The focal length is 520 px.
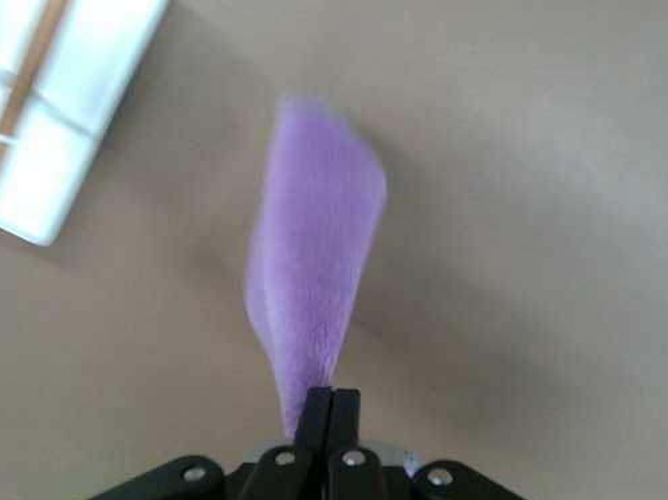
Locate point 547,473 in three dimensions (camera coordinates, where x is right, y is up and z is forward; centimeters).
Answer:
(25.0, -26.2, 59.4)

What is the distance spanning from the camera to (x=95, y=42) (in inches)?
15.42

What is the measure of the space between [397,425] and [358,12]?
1.335 ft

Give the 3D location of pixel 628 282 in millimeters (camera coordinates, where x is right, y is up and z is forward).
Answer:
(291, -32, 496)

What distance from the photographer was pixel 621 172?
0.450 meters

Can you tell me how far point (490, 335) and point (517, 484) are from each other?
214mm

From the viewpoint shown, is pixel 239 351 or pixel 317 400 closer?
pixel 317 400

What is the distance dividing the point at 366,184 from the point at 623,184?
313 millimetres

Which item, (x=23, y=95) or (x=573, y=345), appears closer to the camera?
(x=23, y=95)

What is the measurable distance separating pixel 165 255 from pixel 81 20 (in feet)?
0.638

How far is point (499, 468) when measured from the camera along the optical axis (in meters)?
0.587

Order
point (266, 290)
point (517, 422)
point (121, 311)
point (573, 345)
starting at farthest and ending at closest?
point (517, 422) → point (573, 345) → point (121, 311) → point (266, 290)

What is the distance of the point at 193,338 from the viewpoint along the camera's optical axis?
50.4cm

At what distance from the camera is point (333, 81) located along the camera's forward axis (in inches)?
16.23

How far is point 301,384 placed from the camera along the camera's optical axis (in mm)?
165

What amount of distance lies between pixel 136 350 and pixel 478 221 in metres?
0.344

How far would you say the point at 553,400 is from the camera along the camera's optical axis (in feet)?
1.808

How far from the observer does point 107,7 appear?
0.382 m

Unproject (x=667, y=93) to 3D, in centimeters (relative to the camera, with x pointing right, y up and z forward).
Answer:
(28.5, 13.4, 42.3)

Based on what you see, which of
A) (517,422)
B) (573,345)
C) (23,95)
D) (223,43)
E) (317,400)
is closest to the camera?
(317,400)

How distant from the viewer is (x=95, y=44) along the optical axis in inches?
15.45

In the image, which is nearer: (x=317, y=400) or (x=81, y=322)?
(x=317, y=400)

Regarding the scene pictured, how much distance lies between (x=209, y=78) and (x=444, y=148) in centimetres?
19.9
